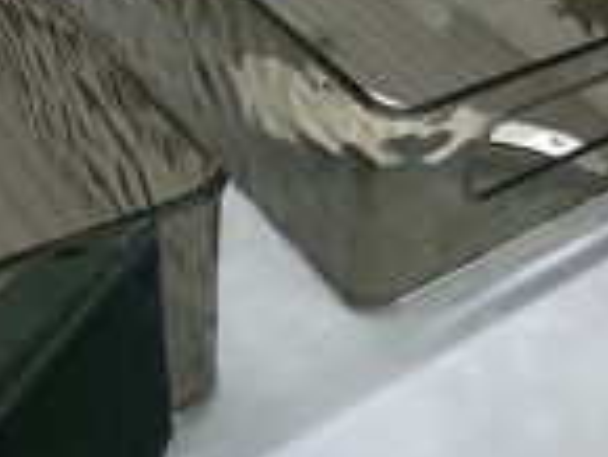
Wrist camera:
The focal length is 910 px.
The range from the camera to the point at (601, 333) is 27.5cm.
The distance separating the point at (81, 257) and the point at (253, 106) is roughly 19.4cm.
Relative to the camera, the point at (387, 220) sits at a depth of 25.2cm.
